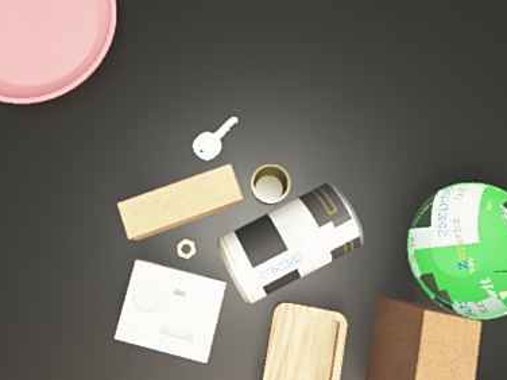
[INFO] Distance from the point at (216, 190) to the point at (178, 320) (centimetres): 12.4
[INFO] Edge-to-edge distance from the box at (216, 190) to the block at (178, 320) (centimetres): 2.0
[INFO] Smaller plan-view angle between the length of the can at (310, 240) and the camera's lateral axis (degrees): 28
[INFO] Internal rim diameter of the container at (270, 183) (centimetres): 3.2
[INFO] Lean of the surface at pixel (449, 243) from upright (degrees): 90
